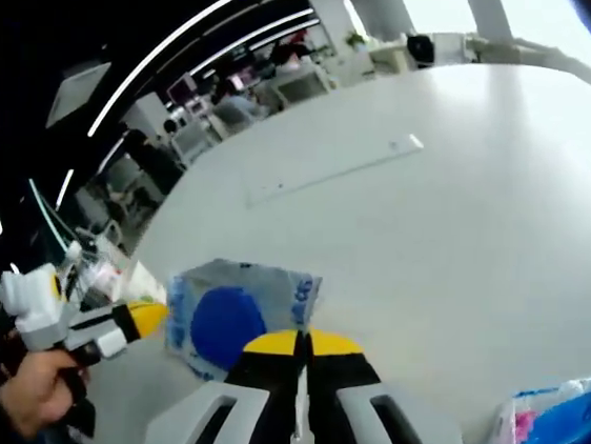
**Question:** Which one's nearer, point (220, 275) or point (459, 359)?
**Answer:** Point (459, 359)

**Question:** Which one's nearer, point (306, 194) or point (257, 69)?
**Answer:** Point (306, 194)

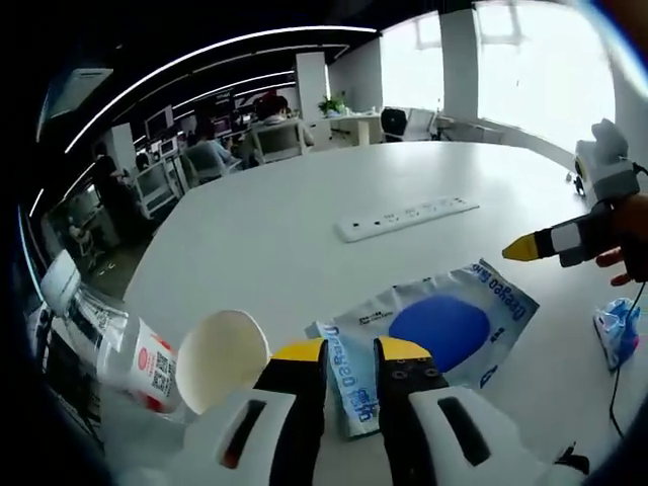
**Question:** Which one's nearer, point (321, 141) or point (247, 347)?
**Answer:** Point (247, 347)

**Question:** Which one's nearer, point (442, 297) or point (402, 76)?
**Answer:** Point (442, 297)

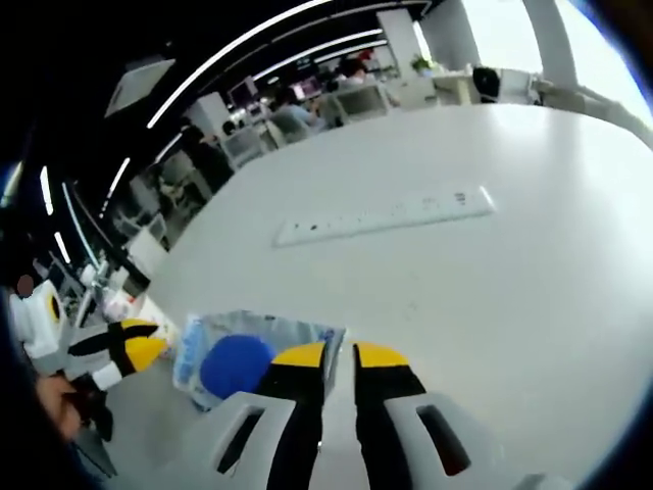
**Question:** Which one's nearer, point (424, 364) or point (404, 145)?
**Answer:** Point (424, 364)

**Question:** Which one's nearer, point (425, 197) or point (174, 257)?
**Answer:** Point (425, 197)

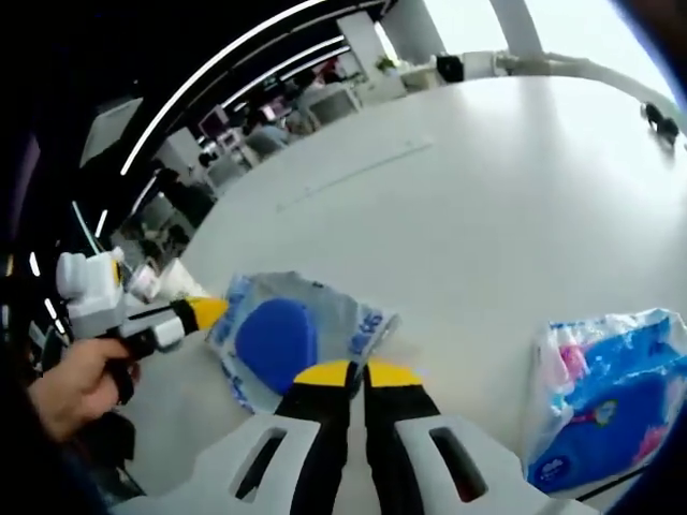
**Question:** Which one's nearer, point (437, 260) or point (474, 196)?
**Answer:** Point (437, 260)

**Question:** Which one's nearer, point (446, 238) or point (341, 157)?
**Answer:** Point (446, 238)

